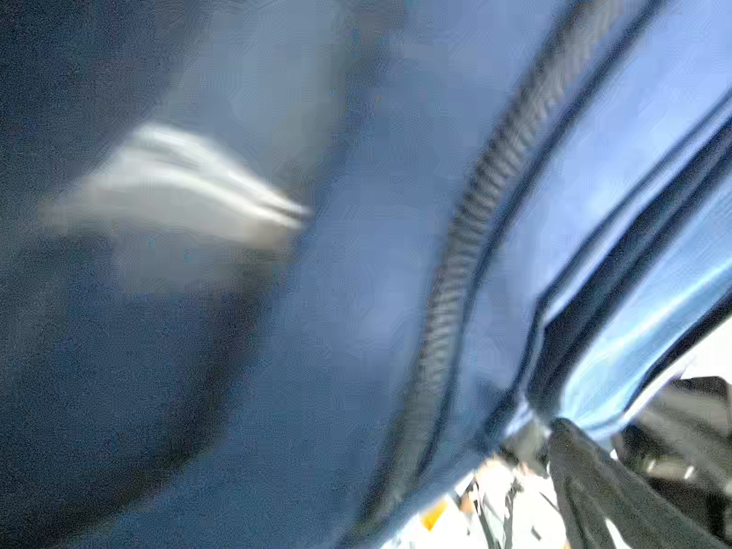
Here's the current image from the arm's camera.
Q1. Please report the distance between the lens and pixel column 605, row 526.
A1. approximately 7.4cm

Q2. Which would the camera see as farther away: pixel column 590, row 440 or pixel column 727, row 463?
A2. pixel column 727, row 463

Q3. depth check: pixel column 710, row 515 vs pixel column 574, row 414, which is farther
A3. pixel column 710, row 515

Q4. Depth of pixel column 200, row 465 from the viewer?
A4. approximately 8.2cm

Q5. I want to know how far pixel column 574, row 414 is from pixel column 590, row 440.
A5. approximately 6.3cm

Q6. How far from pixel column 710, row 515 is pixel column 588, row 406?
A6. approximately 13.8cm

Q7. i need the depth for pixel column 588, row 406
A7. approximately 12.9cm

